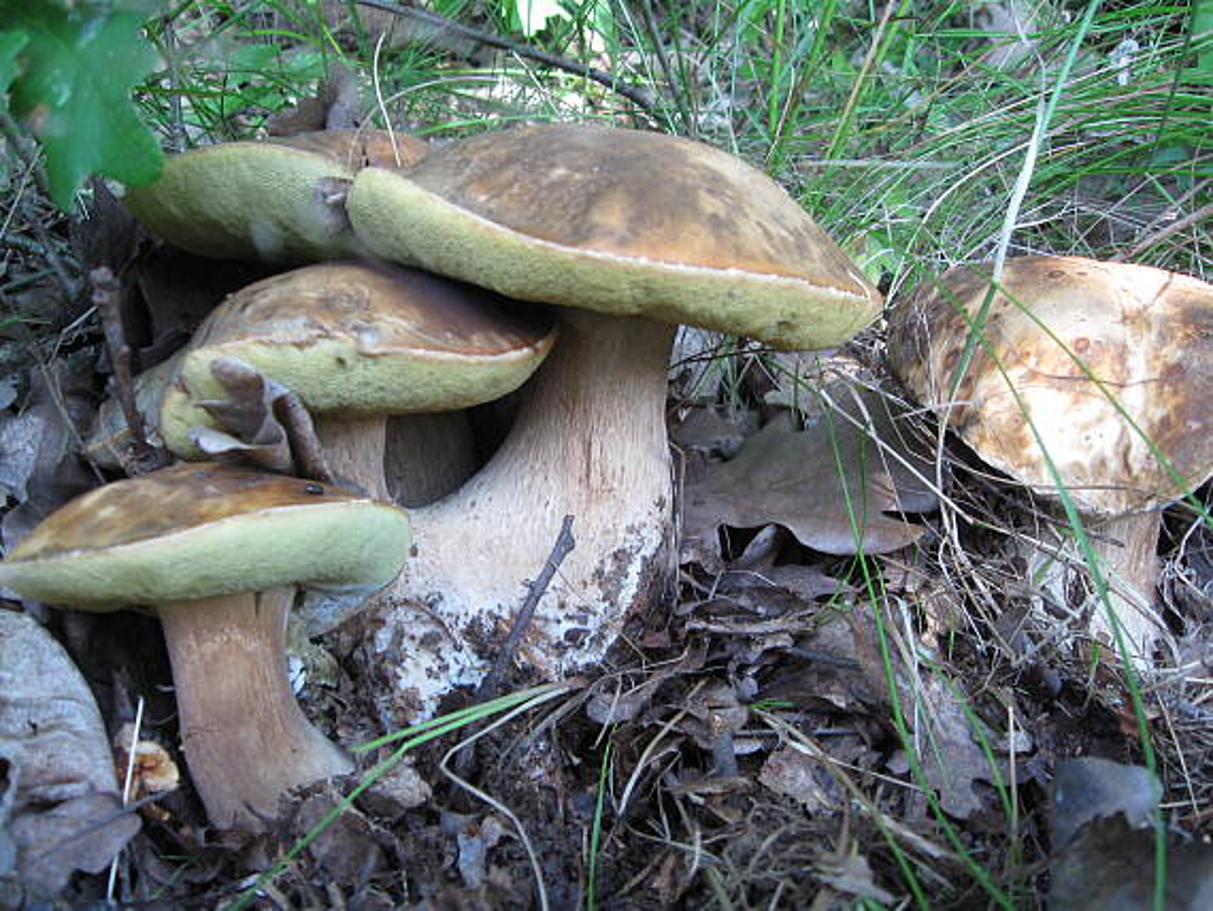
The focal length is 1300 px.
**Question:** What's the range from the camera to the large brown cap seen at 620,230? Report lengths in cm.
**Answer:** 29.0 cm

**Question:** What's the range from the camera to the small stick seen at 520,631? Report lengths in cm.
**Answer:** 34.8 cm

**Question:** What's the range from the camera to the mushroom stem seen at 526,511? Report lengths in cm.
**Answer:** 35.5 cm

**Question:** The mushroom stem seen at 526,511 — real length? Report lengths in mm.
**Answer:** 126 mm

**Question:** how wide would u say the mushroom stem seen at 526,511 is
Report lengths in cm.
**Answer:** 5.8 cm

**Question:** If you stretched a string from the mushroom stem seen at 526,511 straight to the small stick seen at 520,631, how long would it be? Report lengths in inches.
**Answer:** 1.3 in

